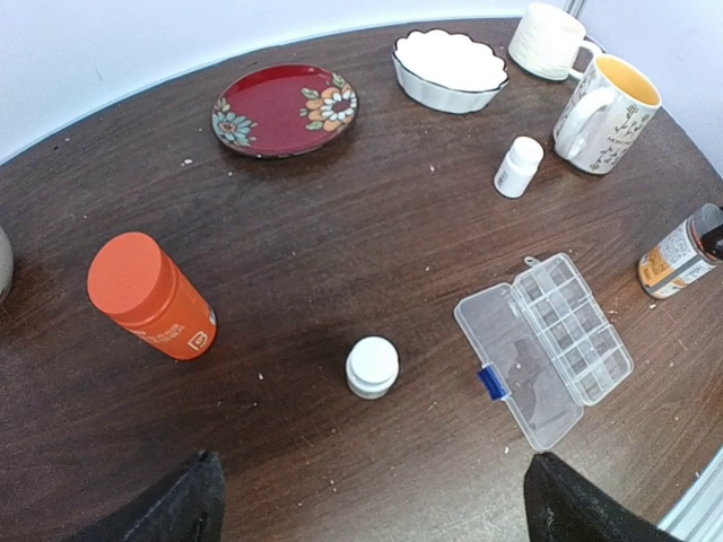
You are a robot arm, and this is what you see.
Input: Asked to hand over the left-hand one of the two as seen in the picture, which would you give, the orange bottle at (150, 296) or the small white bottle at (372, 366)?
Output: the orange bottle
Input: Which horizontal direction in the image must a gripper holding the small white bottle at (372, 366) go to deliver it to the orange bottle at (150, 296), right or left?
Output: left
